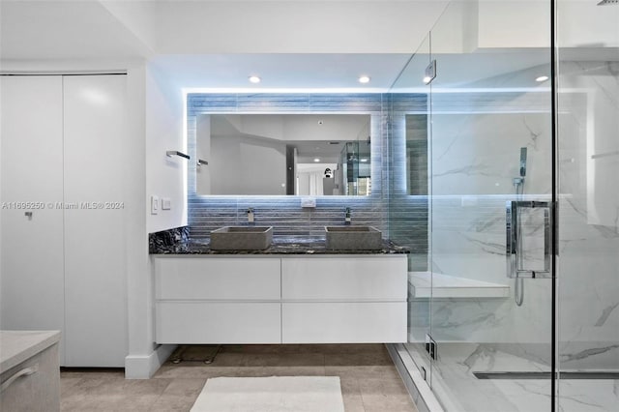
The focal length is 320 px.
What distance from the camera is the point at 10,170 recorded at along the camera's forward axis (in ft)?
7.23

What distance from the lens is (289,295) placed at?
222cm

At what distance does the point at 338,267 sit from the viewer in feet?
7.30

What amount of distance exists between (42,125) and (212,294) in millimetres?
1661

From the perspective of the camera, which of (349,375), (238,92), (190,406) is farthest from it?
(238,92)

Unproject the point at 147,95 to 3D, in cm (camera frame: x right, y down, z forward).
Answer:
(-111, -76, 219)

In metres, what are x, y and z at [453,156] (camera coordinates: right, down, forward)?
(0.78, -0.27, 1.72)

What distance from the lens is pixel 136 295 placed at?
219 cm

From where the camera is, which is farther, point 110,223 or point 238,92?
point 238,92

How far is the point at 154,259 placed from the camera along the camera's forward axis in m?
2.24

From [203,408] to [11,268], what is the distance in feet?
5.47

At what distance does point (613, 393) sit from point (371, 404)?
1161 millimetres

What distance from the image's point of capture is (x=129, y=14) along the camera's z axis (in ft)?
6.04

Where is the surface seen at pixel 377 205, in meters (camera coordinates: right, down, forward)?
(0.63, 0.00, 2.96)

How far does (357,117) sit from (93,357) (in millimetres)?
2814

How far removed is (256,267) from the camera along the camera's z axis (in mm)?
2225

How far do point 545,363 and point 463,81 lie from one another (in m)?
1.31

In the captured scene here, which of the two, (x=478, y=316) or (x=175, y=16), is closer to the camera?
(x=478, y=316)

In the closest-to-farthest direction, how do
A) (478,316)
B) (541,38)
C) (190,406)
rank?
(541,38), (478,316), (190,406)

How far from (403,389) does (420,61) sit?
213 cm

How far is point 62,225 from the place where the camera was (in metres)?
2.22

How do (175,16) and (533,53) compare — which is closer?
(533,53)

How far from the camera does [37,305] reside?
7.27 feet
